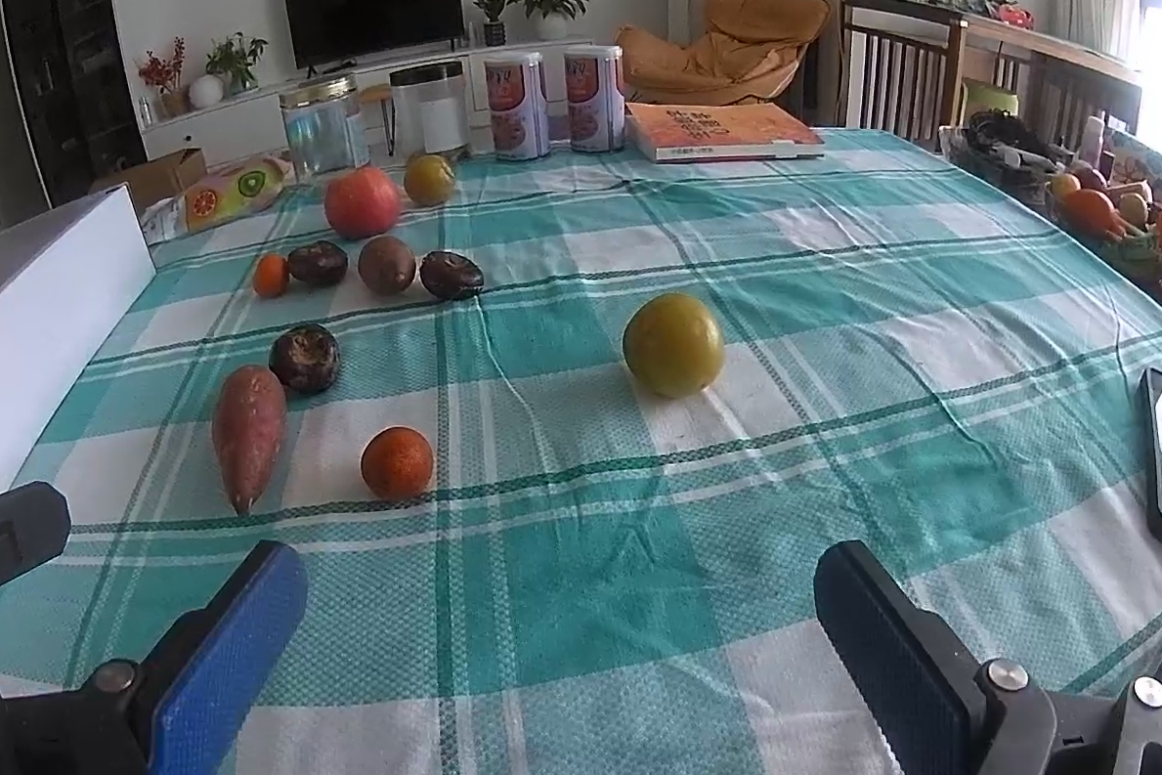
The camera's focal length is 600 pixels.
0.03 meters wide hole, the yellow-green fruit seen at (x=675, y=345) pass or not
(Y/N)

N.

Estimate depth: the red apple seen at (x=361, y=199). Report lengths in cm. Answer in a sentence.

The estimated depth of the red apple seen at (x=361, y=199) from the camera is 47.2 centimeters.

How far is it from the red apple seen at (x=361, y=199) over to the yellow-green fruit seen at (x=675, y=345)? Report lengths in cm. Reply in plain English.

Straight-line distance, the red apple seen at (x=361, y=199) to the yellow-green fruit seen at (x=675, y=345): 32.1 centimeters.

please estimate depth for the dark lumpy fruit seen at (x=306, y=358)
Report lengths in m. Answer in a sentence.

The distance between the lens and the dark lumpy fruit seen at (x=306, y=358) is 0.314 meters.

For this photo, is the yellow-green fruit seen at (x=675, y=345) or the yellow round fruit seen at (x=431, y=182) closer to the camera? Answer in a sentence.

Of the yellow-green fruit seen at (x=675, y=345) and the yellow round fruit seen at (x=431, y=182), the shallower in depth is the yellow-green fruit.

